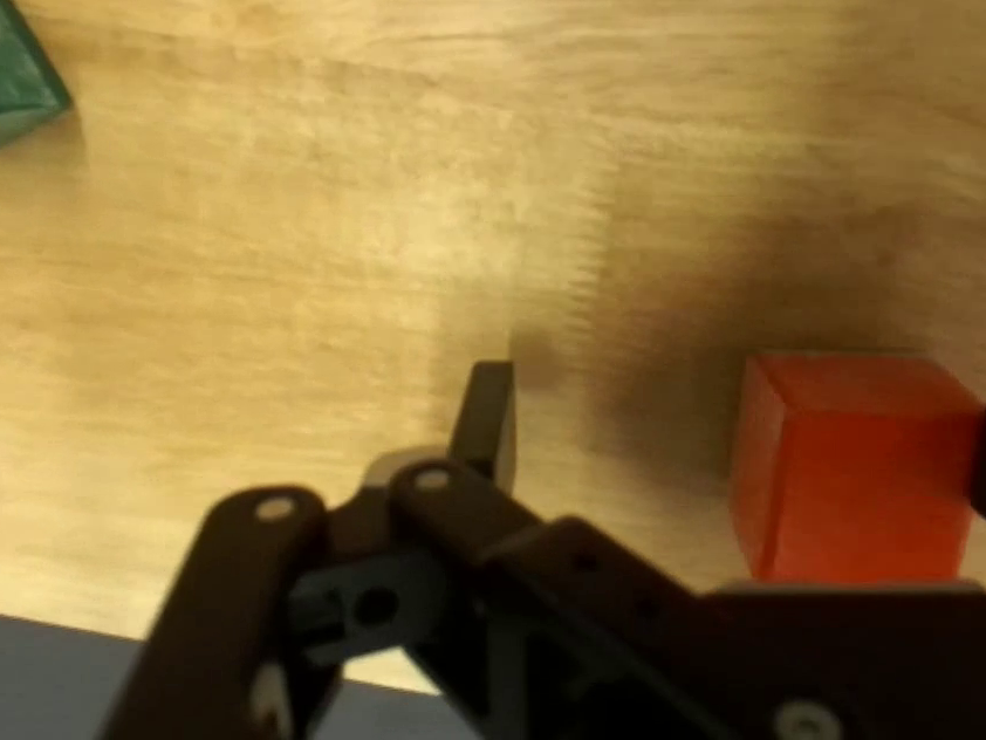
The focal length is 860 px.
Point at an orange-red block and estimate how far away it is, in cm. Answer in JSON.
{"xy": [858, 427], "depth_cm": 14.1}
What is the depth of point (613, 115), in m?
0.16
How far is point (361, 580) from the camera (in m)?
0.11
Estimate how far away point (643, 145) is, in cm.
16.0
